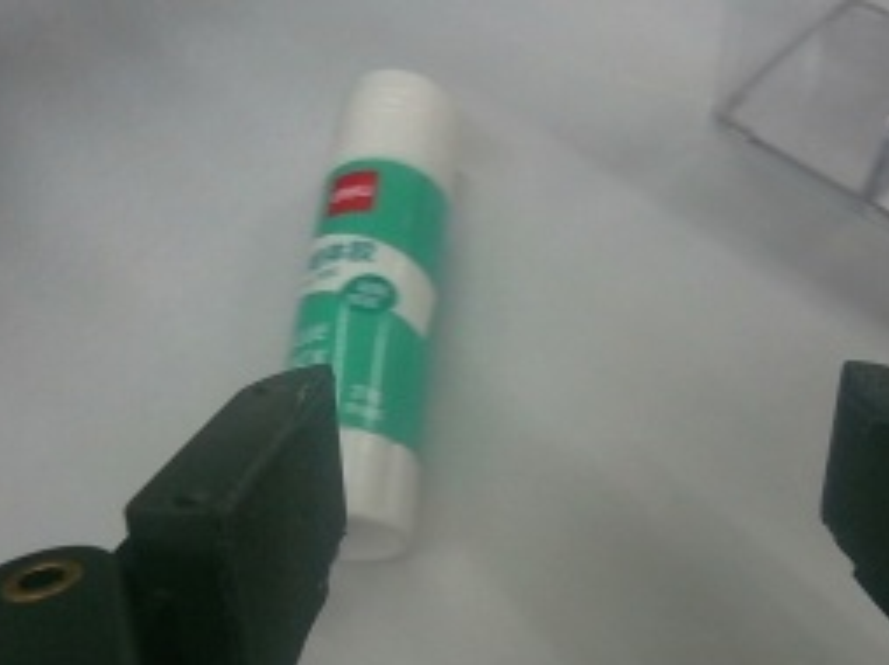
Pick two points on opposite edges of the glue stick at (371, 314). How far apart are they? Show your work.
True size ~ 2.3 cm
Edge pixels: (300, 306), (432, 321)
Size in the image = sqrt((432 - 300)**2 + (321 - 306)**2) = 133 px
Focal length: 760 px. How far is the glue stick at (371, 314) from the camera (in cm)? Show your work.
Distance from the camera = focal length * true size / size in the image = 760 * 2.3 / 133 = 13.1 cm
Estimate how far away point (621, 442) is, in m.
0.139
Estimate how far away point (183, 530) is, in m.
0.066
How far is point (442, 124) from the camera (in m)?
0.155
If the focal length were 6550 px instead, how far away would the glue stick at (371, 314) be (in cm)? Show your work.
Distance from the camera = focal length * true size / size in the image = 6550 * 2.3 / 133 = 113.3 cm
